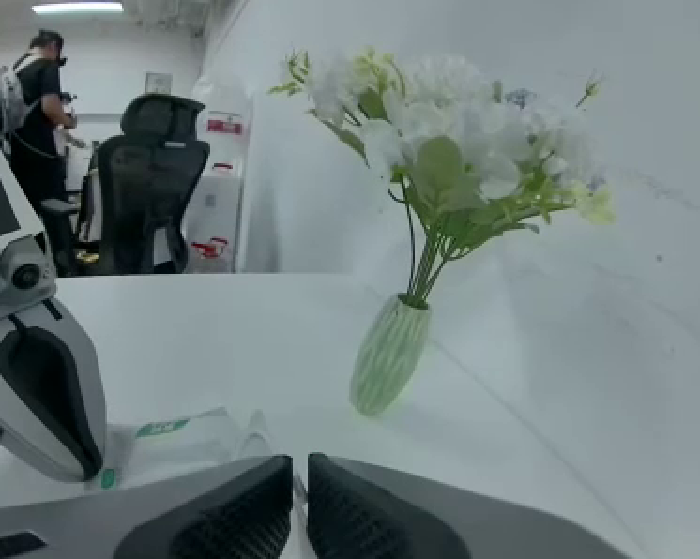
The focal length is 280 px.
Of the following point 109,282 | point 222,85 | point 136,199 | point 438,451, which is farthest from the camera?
point 222,85

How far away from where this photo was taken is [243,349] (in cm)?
33.8

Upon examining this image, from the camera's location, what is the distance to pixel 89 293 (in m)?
0.344

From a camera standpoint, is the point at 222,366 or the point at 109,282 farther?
the point at 109,282

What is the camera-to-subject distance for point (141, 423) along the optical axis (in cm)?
19.6

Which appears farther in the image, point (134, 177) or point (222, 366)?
point (134, 177)

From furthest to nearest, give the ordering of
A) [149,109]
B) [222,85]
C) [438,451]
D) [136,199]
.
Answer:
[222,85], [136,199], [149,109], [438,451]

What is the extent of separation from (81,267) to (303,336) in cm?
131.8

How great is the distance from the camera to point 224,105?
133.0cm

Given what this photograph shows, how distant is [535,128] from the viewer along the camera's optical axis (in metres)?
0.123

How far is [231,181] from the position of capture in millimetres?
1485

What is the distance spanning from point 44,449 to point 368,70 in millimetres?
277

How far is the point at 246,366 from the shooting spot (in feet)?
1.023

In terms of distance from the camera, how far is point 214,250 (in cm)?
148.2

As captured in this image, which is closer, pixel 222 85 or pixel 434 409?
pixel 434 409

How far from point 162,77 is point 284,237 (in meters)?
4.942

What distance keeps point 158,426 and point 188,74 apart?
5680mm

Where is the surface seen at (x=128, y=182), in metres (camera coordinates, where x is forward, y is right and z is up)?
(0.870, -0.816, 0.397)

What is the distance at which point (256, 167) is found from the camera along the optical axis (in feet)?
4.425

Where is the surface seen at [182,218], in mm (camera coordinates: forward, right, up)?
(1374, -886, 353)

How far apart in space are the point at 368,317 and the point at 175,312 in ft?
1.060

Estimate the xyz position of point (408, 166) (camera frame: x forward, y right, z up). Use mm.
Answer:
(138, 29, 55)
